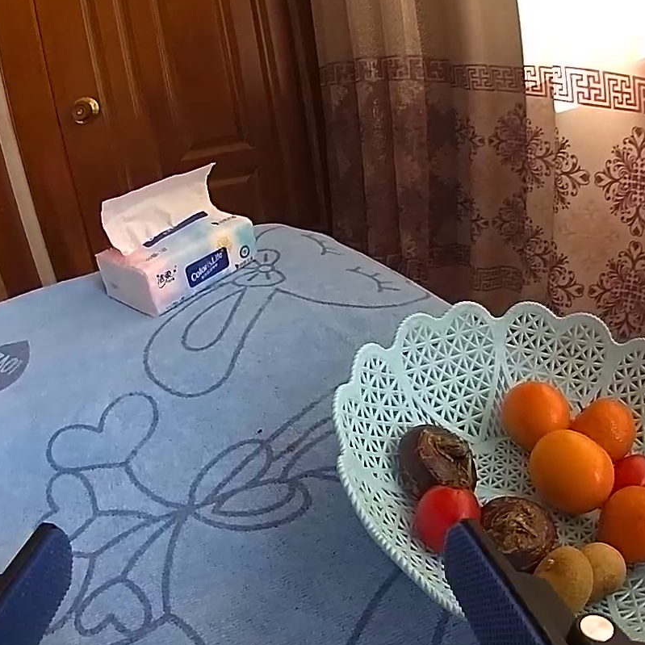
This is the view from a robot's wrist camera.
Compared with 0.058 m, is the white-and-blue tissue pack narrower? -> no
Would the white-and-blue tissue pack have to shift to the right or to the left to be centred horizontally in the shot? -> right
